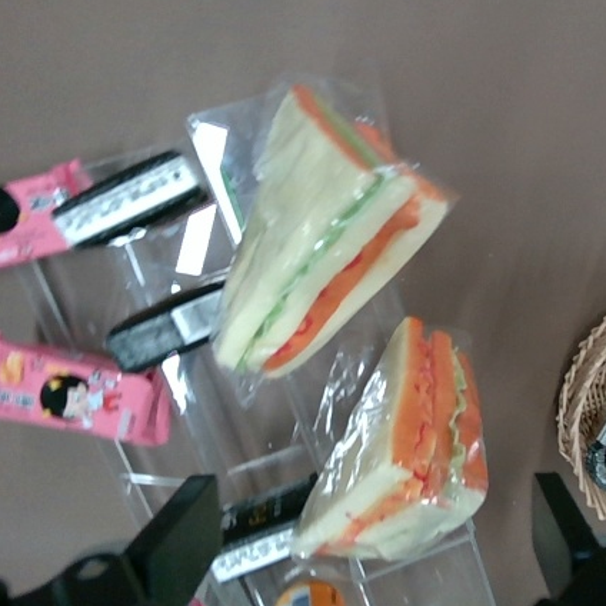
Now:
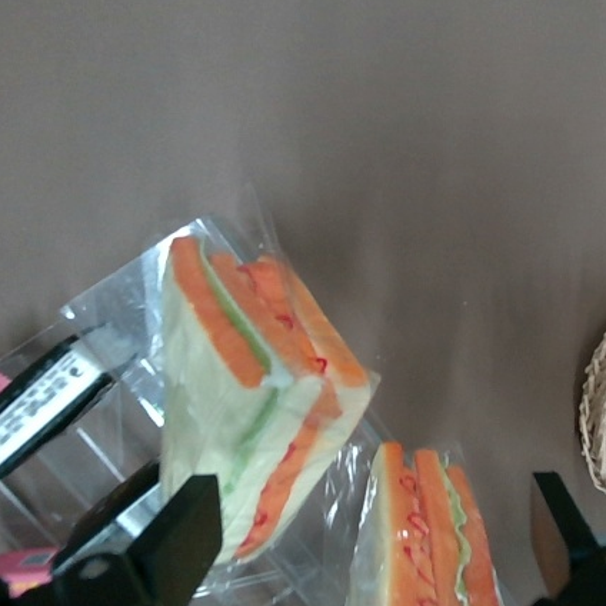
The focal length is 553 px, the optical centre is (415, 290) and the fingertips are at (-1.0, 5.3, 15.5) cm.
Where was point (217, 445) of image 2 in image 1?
[315, 220]
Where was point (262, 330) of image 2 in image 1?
[371, 146]
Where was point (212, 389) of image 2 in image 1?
[327, 170]
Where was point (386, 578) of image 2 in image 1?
[397, 397]
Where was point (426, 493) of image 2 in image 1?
[437, 360]
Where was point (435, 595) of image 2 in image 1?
[432, 423]
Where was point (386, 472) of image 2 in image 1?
[407, 334]
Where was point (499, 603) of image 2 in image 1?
[480, 449]
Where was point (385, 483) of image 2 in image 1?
[405, 341]
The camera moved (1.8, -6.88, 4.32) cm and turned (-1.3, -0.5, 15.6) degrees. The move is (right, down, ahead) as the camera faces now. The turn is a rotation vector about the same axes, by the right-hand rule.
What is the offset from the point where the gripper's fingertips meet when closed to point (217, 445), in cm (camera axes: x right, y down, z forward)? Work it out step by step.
Same point in image 1: (315, 220)
Lens distortion: small
Corrected for the turn = (315, 220) rotated by (1.3, 0.5, -15.6) degrees = (303, 236)
Disparity in y = 236 - 445 = -209 px
Pixels from centre = 236 - 290 = -54 px
Depth = (focal length · move down - pixels from centre · move ahead) / disparity = (553 · (-6.88) - (-54) · 4.32) / (-209) = (-3804.64 - (-233.28)) / (-209) = -3571.36 / (-209) = 17.1 cm
Right of the camera = (x - centre x) · depth / focal length = (217 - 415) · 17.1 / 553 = -6.1 cm
Down from the camera = (y - centre y) · depth / focal length = (445 - 290) · 17.1 / 553 = 4.8 cm
From the fingertips = (right, down, depth) - fingertips = (-6.1, 4.8, 17.1) - (-1.0, 5.3, 15.5) = (-5.1, -0.5, 1.6) cm
Between the fingers? no
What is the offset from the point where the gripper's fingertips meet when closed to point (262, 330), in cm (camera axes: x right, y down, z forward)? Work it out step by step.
Same point in image 1: (371, 146)
Lens distortion: small
Corrected for the turn = (371, 146) rotated by (1.3, 0.5, -15.6) degrees = (337, 149)
Disparity in y = 149 - 330 = -181 px
Pixels from centre = 149 - 290 = -141 px
Depth = (focal length · move down - pixels from centre · move ahead) / disparity = (553 · (-6.88) - (-141) · 4.32) / (-181) = (-3804.64 - (-609.12)) / (-181) = -3195.52 / (-181) = 17.7 cm
Right of the camera = (x - centre x) · depth / focal length = (262 - 415) · 17.7 / 553 = -4.9 cm
Down from the camera = (y - centre y) · depth / focal length = (330 - 290) · 17.7 / 553 = 1.3 cm
From the fingertips = (right, down, depth) - fingertips = (-4.9, 1.3, 17.7) - (-1.0, 5.3, 15.5) = (-3.9, -4.0, 2.2) cm
Between the fingers? no
